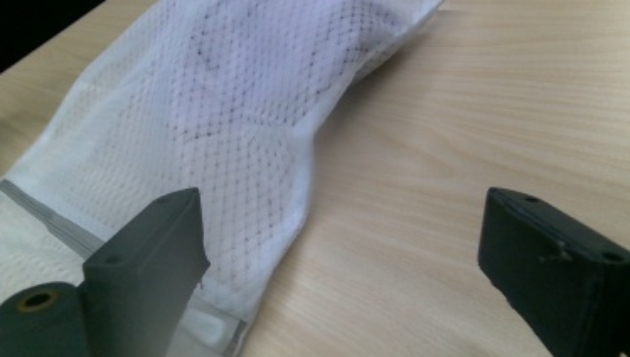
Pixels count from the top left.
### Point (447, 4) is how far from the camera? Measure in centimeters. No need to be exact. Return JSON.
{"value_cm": 28}

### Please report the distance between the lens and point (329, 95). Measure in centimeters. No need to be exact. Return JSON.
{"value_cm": 20}

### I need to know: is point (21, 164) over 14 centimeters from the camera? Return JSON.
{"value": true}

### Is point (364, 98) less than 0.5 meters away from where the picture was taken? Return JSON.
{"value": true}

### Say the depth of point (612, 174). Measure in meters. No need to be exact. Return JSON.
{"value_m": 0.16}

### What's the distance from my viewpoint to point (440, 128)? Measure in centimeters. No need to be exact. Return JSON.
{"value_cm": 21}

